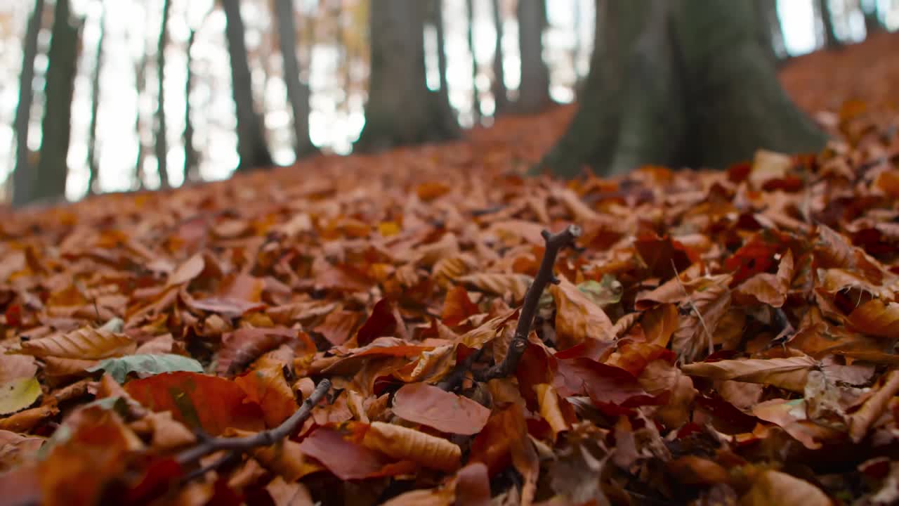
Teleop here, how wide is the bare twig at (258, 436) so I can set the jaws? 0.3 inches
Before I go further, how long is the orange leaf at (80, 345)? 3.4 inches
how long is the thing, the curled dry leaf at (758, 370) 2.9 inches
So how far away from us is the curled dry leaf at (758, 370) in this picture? 14.8 inches
